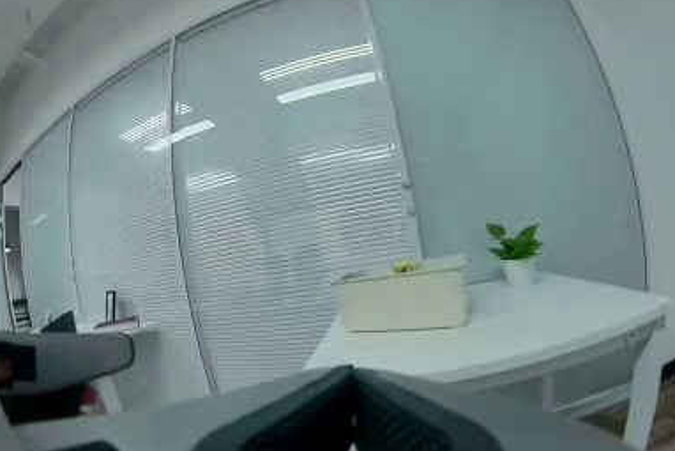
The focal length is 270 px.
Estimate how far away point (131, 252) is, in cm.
118.0
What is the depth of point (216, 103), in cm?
112.4
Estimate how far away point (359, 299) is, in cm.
66.6
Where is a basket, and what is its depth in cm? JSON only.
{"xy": [405, 296], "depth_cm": 61.8}
